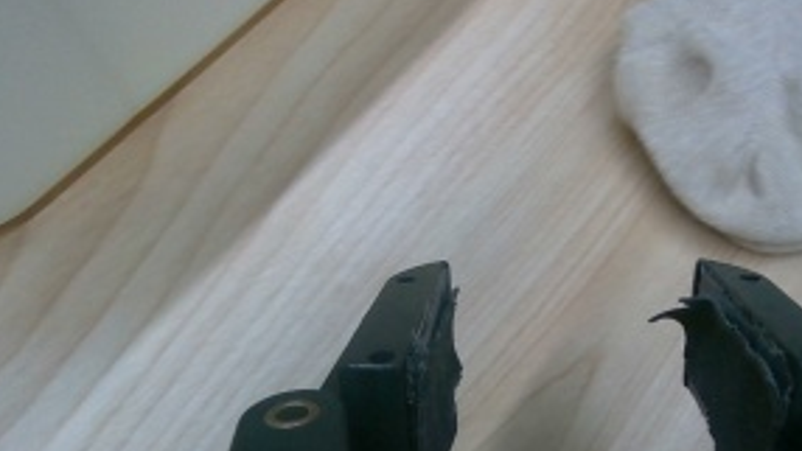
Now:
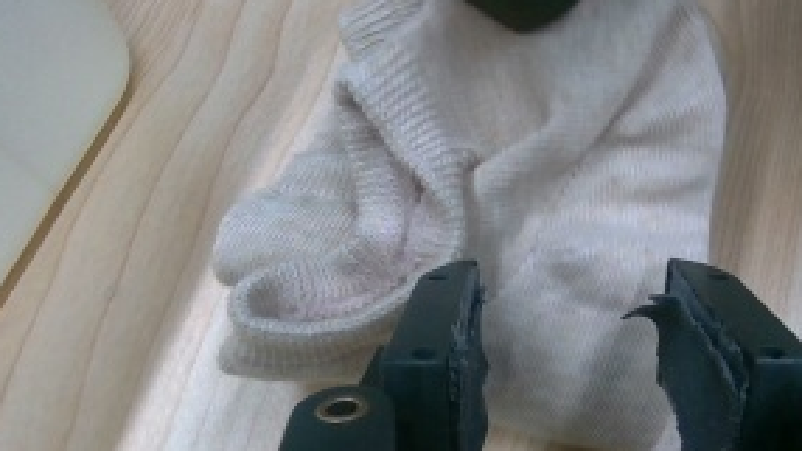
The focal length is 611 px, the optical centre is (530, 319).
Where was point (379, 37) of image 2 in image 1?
out of view
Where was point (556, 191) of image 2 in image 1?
out of view
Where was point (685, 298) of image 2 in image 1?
on the gripper
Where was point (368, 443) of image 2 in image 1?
on the gripper
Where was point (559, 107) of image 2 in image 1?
out of view
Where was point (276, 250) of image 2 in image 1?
out of view
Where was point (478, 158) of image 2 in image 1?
out of view
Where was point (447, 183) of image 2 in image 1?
out of view
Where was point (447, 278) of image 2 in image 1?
on the gripper
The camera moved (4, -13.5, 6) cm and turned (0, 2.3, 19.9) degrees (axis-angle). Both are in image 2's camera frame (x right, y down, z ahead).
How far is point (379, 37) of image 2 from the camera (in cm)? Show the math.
Match in image 1: out of view, so can't triangulate
Depth by eye ≈ 10.3 cm
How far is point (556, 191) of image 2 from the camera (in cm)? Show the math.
Match in image 1: out of view, so can't triangulate
Depth by eye ≈ 11.4 cm
